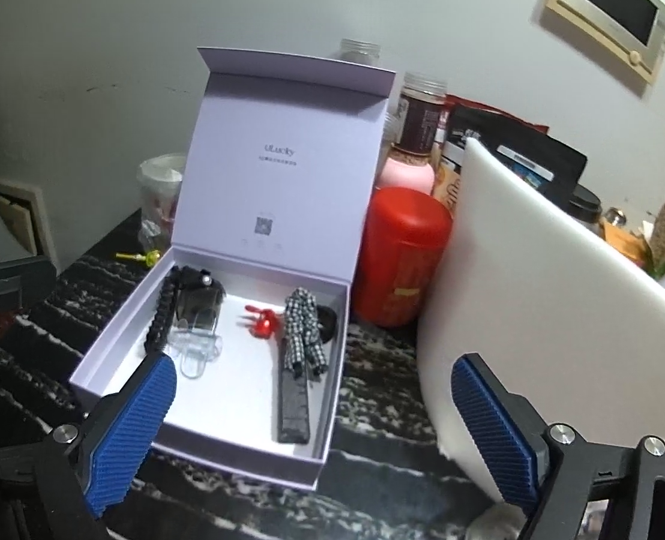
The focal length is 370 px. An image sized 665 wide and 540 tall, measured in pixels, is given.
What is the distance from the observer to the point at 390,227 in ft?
1.266

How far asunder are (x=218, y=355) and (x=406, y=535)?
0.260m

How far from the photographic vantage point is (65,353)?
322 mm

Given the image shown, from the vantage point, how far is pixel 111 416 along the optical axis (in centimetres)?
7.6

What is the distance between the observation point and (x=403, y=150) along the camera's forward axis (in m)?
0.454

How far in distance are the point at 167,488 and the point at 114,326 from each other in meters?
0.162

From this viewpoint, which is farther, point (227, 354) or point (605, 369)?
point (227, 354)

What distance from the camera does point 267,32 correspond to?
48.2cm

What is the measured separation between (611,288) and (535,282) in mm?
64

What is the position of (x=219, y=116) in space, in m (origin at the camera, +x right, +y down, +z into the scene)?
(-0.135, -0.184, 0.402)

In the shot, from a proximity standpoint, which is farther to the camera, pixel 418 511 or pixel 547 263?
pixel 418 511

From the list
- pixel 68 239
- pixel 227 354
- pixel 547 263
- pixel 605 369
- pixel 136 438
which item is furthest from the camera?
pixel 68 239

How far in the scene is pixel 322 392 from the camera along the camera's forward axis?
36.1cm

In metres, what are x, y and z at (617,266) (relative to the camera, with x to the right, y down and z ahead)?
(0.177, 0.000, 0.180)

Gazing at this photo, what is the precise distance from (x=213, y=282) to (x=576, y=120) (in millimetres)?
595

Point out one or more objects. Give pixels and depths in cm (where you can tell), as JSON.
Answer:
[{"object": "open pale lilac gift box", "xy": [106, 351], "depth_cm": 30.1}, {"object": "black beaded strap", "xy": [160, 321], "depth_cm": 35.4}, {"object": "red hair clip", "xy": [265, 324], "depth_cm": 39.9}, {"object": "black-and-white checked bow", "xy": [302, 330], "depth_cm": 37.2}, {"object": "clear hair clip", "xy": [199, 351]}, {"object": "dark smoky case", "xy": [199, 300], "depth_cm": 38.7}]

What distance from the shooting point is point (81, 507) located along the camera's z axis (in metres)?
0.048

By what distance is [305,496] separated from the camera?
272 millimetres
